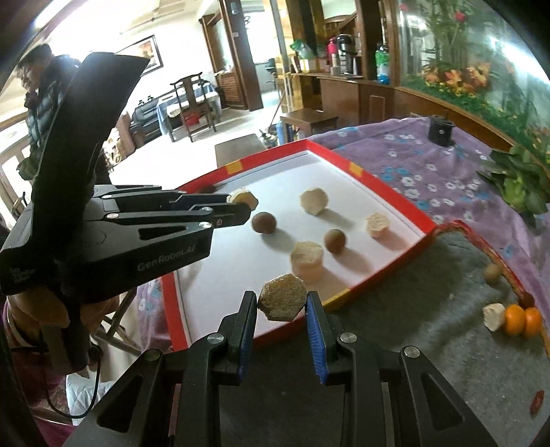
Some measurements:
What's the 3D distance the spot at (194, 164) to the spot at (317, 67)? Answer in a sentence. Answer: A string stretched from the spot at (194, 164) to the spot at (317, 67) would measure 157.6 cm.
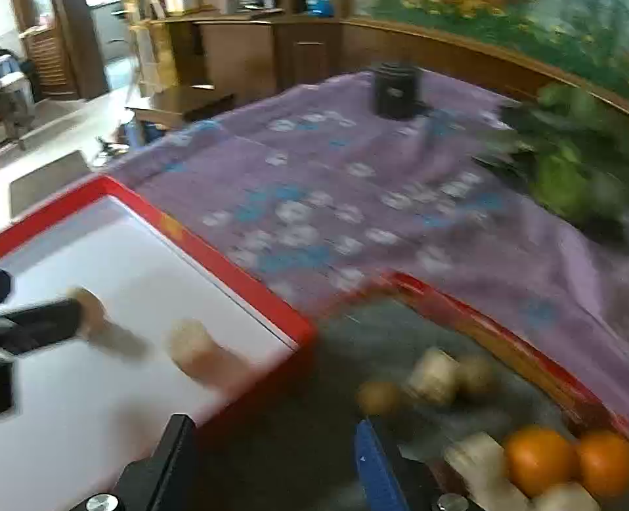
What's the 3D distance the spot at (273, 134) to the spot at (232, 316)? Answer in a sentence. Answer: A string stretched from the spot at (273, 134) to the spot at (232, 316) would measure 26.2 cm.
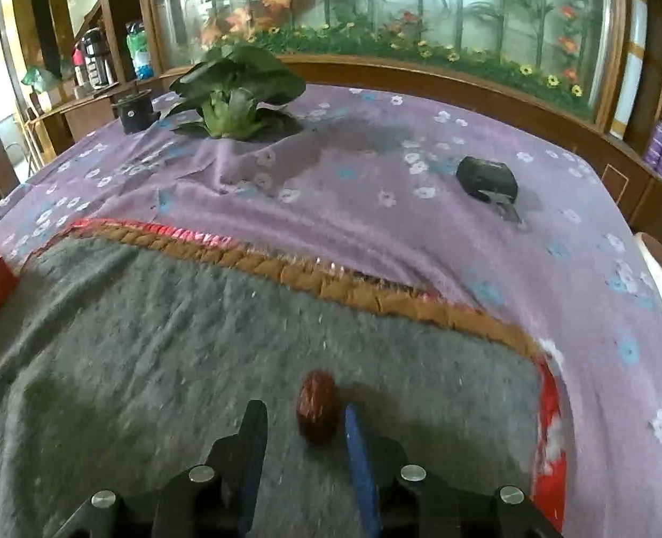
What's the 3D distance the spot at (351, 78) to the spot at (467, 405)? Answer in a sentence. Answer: A string stretched from the spot at (351, 78) to the spot at (467, 405) would measure 117.6 cm.
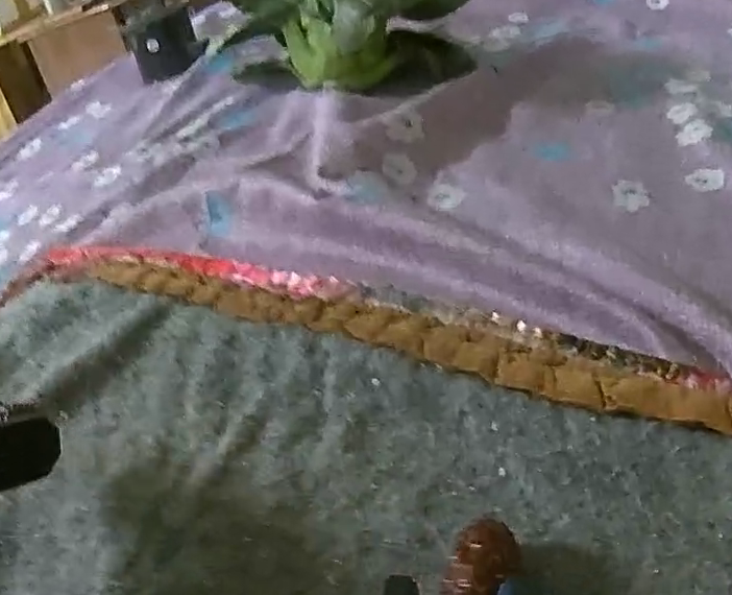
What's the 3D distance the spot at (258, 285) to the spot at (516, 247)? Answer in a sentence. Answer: A string stretched from the spot at (258, 285) to the spot at (516, 247) would measure 9.3 cm.
